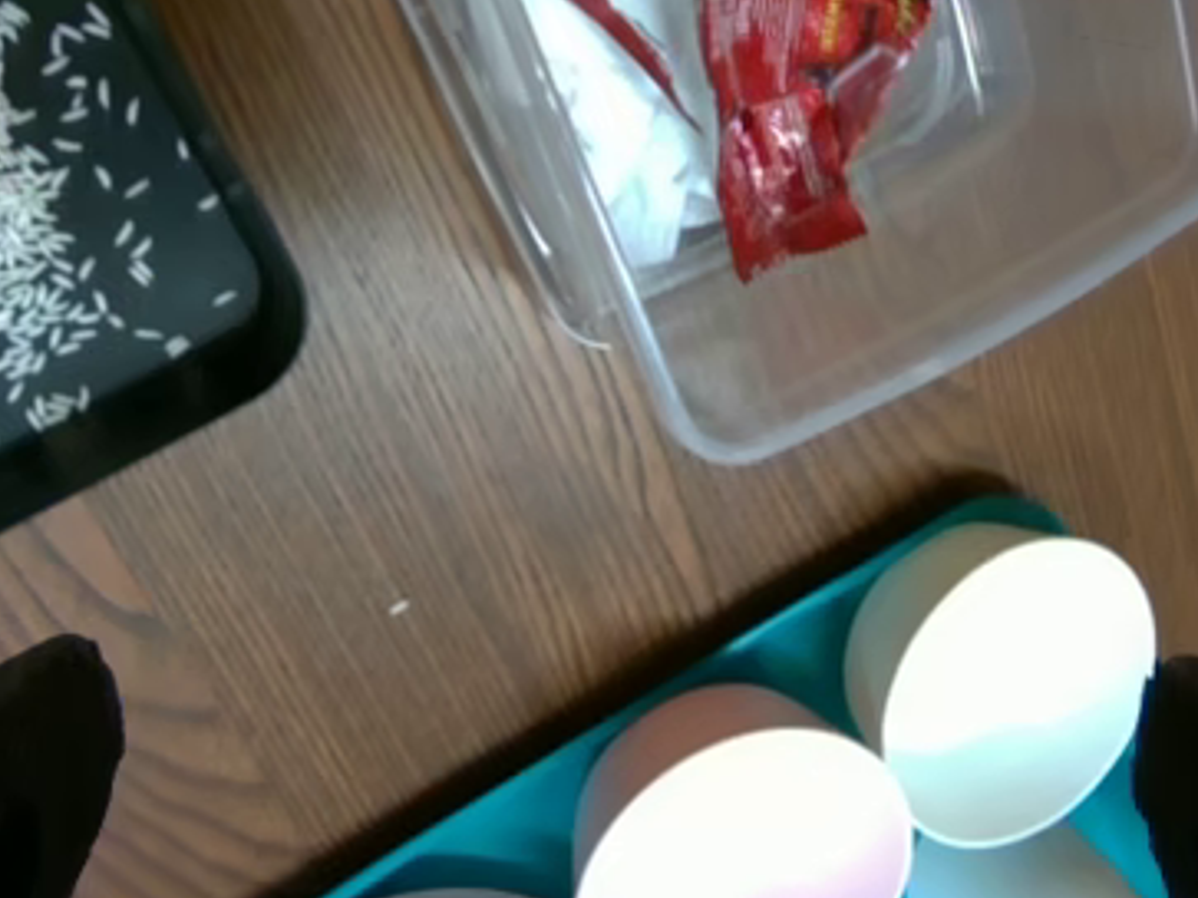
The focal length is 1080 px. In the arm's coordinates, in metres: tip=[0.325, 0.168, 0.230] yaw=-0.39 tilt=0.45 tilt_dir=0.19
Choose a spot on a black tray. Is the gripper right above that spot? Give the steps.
Black tray: pixel (199, 348)
Spot straight below the gripper: (322, 267)
Offset right in the picture ≈ -0.035 m
Offset up in the picture ≈ -0.021 m
Picture right, in the arm's axes = (cos(yaw), sin(yaw)) = (cos(-0.39), sin(-0.39)) = (0.925, -0.380)
Picture up, in the arm's axes = (-sin(yaw), cos(yaw)) = (0.380, 0.925)
Move = offset right × picture right + offset up × picture up = -0.035 × (0.925, -0.380) + (-0.021) × (0.380, 0.925) = (-0.040, -0.006) m
Target = tip + move = (0.325, 0.168) + (-0.040, -0.006) = (0.285, 0.162) m
Distance to move = √((-0.040)² + (-0.006)²) = 0.040 m
Lined up (within 0.02 m)? 0.040 ≥ 0.02, so no
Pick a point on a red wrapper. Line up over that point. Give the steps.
Red wrapper: pixel (810, 1)
Spot straight below the gripper: (322, 267)
Offset right in the picture ≈ 0.129 m
Offset up in the picture ≈ 0.076 m
Picture right, in the arm's axes = (cos(yaw), sin(yaw)) = (cos(-0.39), sin(-0.39)) = (0.925, -0.380)
Picture up, in the arm's axes = (-sin(yaw), cos(yaw)) = (0.380, 0.925)
Move = offset right × picture right + offset up × picture up = 0.129 × (0.925, -0.380) + 0.076 × (0.380, 0.925) = (0.148, 0.021) m
Target = tip + move = (0.325, 0.168) + (0.148, 0.021) = (0.473, 0.189) m
Distance to move = √(0.148² + 0.021²) = 0.149 m
Lined up to begin with (within 0.02 m)? 0.149 ≥ 0.02, so no
